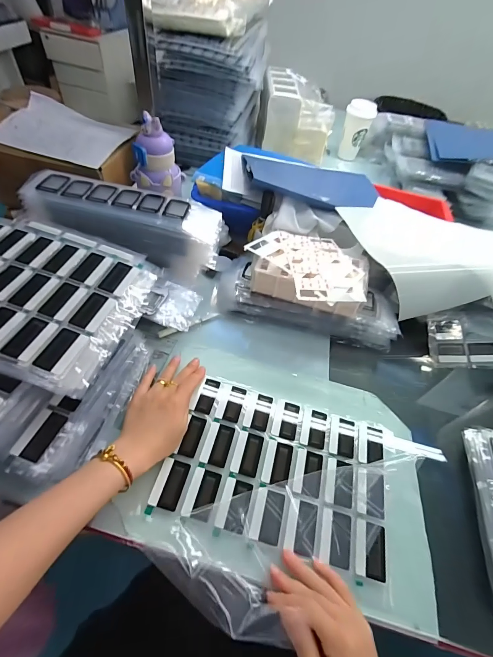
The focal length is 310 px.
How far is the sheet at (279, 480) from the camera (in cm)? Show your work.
Edge pixels: (157, 473), (385, 539)
Real size ≈ 31.0 cm
Apparent size = √((385 − 157)² + (539 − 473)²) = 237 px
Depth = focal length × real size / apparent size = 310 × 31.0 / 237 = 40.5 cm
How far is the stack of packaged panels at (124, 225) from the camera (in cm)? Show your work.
Edge pixels: (26, 180), (217, 257)
Real size ≈ 34.9 cm
Apparent size = √((217 − 26)² + (257 − 180)²) = 206 px
Depth = focal length × real size / apparent size = 310 × 34.9 / 206 = 52.5 cm
